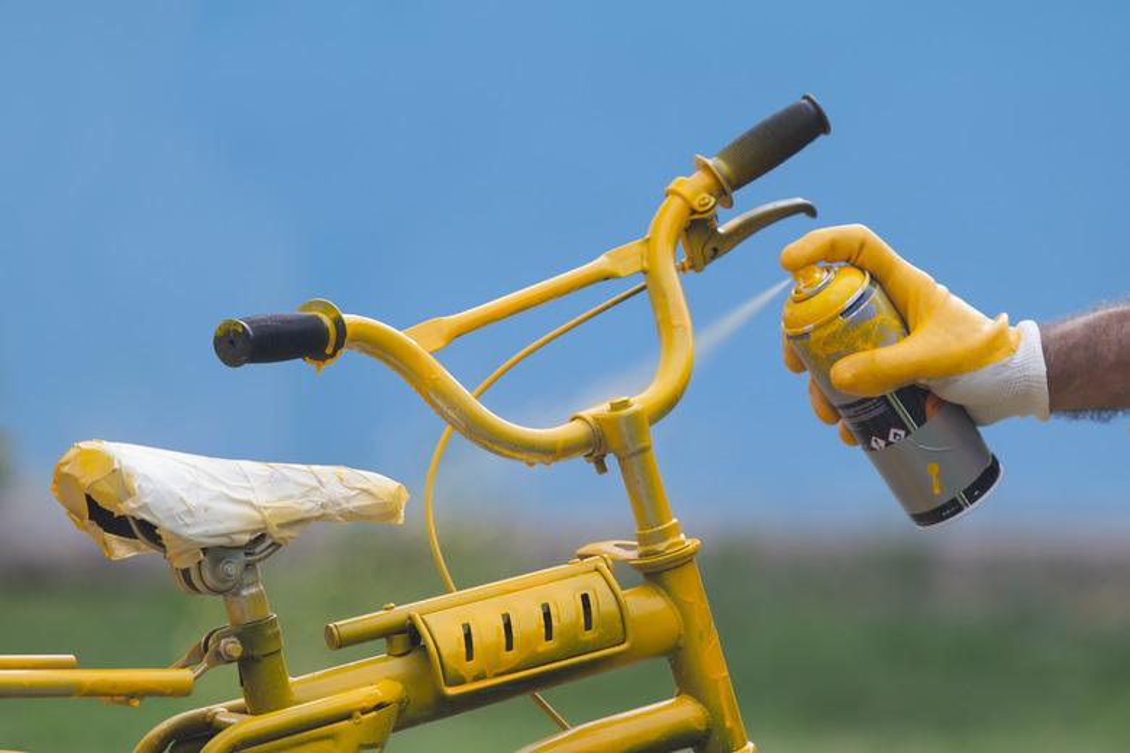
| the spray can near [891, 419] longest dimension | 0.2 m |
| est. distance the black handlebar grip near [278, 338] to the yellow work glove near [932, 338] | 0.5 m |
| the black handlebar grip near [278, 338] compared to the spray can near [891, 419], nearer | The black handlebar grip |
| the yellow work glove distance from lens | 1.5 m |
